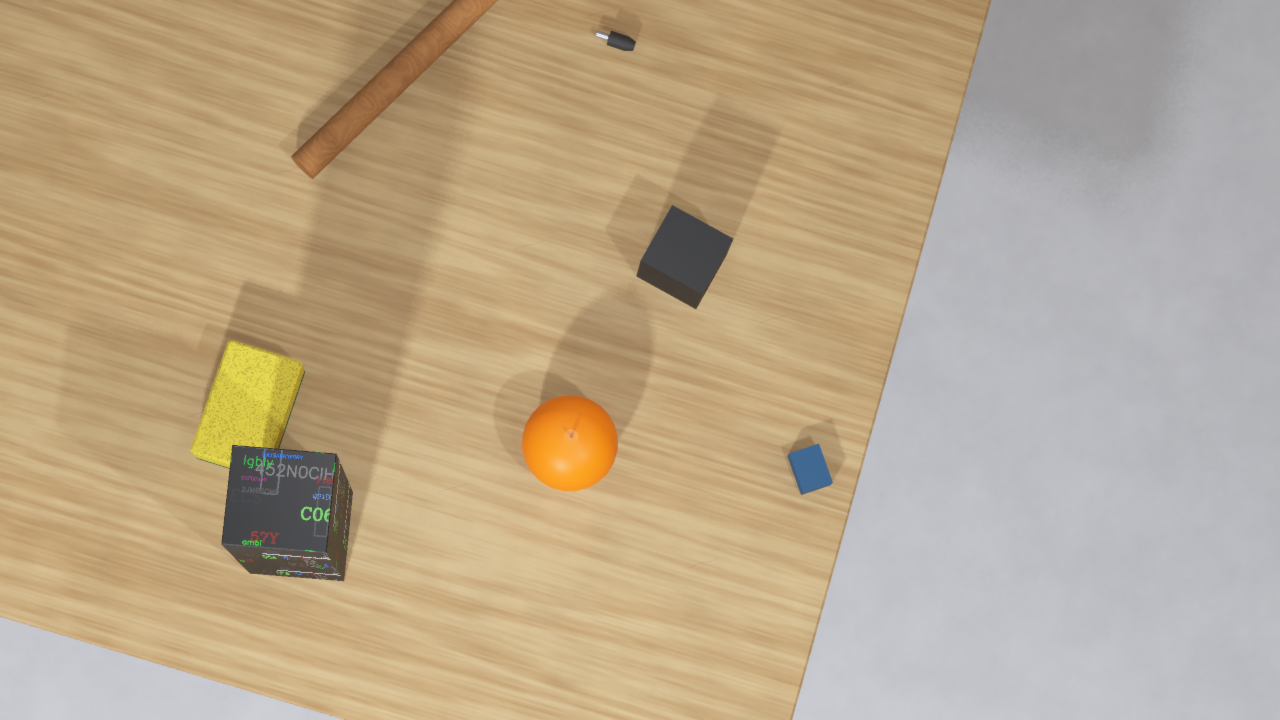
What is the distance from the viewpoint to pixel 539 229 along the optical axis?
1.873 metres

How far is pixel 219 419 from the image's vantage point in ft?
5.891

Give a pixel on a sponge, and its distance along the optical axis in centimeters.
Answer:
(247, 403), 179.9 centimeters

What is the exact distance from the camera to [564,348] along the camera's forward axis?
1.856 meters

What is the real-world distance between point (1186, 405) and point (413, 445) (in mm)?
1096

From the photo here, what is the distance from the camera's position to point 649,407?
185.1 centimetres

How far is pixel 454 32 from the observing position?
187.6 centimetres

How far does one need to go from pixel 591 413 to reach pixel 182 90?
42.2 cm

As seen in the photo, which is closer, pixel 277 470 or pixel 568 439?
pixel 277 470

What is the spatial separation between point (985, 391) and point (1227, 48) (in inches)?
19.35

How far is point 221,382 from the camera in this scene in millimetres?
1801

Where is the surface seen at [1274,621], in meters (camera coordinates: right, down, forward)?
(0.687, 0.283, 2.569)

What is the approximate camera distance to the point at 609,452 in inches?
70.44

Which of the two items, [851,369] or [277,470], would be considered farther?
[851,369]

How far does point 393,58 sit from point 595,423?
0.339 m

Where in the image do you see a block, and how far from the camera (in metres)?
(810,469), 1.836 metres

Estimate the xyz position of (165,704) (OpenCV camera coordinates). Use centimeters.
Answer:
(-49.6, 36.0, 247.9)

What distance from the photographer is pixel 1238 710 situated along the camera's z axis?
8.362 feet
